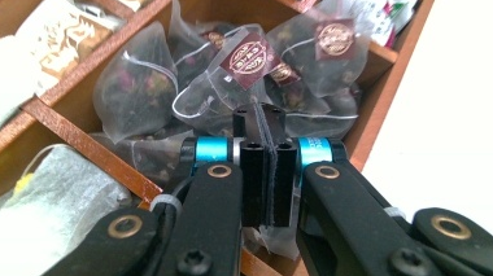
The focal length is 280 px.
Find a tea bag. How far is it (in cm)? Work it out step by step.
Position in the image: (135, 87)
Edge pixels: (93, 96), (175, 70)
Apparent size = √((175 − 93)² + (96 − 70)²) = 86 px
Physical size ≈ 4.0 cm
Distance = focal length × physical size / apparent size = 280 × 4.0 / 86 = 13.0 cm
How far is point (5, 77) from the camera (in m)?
0.120
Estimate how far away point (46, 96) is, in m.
0.121
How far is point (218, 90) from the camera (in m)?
0.135
